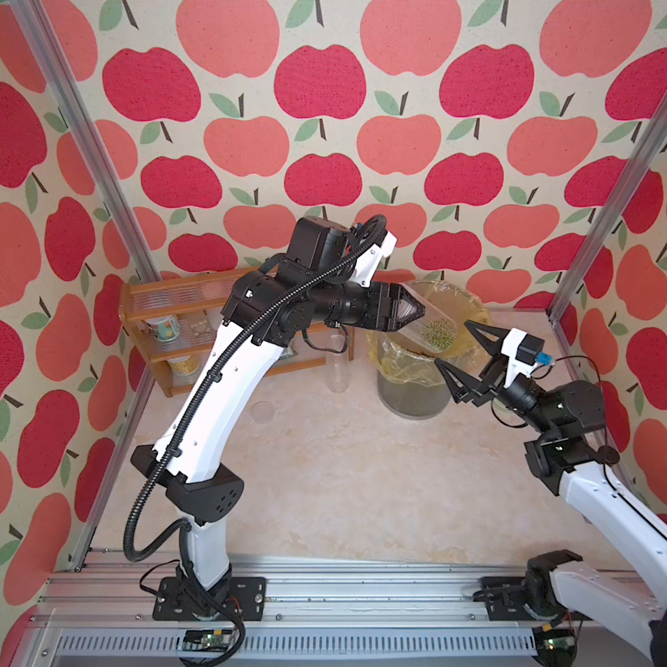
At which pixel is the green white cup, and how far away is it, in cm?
(168, 328), 92.9 cm
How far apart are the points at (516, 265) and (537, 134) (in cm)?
35.9
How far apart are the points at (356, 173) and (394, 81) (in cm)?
20.1
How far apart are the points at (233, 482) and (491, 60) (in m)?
0.901
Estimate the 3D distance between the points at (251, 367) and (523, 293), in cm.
103.6
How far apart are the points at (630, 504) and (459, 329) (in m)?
0.321
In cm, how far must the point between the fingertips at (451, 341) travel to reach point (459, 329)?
2.4
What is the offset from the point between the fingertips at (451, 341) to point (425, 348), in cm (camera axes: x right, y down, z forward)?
-4.1, 1.2, 0.5
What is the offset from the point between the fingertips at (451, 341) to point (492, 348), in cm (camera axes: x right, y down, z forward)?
7.5, 1.1, 2.0
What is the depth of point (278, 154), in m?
0.922
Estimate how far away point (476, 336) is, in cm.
68.6
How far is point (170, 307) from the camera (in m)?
0.834
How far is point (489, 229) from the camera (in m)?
1.061
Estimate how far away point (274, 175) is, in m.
0.958
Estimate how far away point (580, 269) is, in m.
1.127
